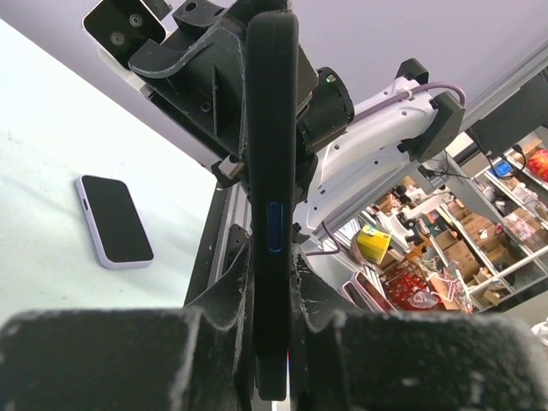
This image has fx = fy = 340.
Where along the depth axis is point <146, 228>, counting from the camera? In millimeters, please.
511 millimeters

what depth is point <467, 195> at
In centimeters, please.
107.2 centimeters

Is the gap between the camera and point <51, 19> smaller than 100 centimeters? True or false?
true

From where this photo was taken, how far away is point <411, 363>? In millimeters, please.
31 millimeters

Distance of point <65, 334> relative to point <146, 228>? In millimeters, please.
510 millimeters

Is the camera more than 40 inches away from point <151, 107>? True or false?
false

